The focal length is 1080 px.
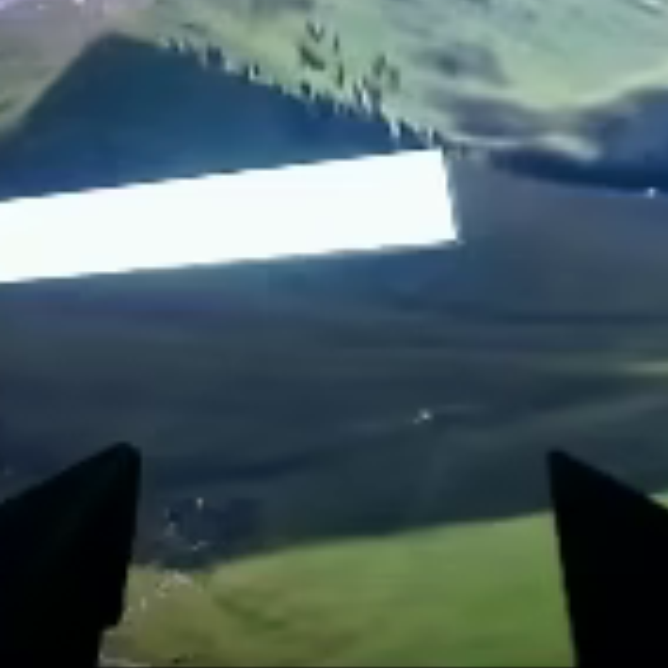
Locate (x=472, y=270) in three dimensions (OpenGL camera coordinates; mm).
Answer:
(44, 20, -346)

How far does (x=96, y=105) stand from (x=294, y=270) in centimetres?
8.6

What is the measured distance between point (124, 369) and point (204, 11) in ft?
0.429

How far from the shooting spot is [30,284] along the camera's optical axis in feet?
1.282

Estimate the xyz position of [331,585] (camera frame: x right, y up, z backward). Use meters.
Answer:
(-0.001, -0.093, -0.400)

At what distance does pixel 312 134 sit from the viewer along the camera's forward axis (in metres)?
0.344

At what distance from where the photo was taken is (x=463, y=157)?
33.4cm

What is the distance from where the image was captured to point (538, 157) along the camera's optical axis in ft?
1.077

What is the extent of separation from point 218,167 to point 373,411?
0.098m

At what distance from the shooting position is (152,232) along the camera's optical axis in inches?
14.62

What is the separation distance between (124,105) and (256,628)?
202 mm

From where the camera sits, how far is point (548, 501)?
1.201 ft

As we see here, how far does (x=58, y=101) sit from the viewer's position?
36.3cm

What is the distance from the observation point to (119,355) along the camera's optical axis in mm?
390

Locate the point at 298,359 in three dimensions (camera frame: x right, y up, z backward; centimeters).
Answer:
(-1.2, -0.9, -37.3)

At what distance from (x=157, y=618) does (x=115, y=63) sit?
0.215 meters

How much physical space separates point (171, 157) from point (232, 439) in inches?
4.09

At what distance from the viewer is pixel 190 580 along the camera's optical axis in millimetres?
416
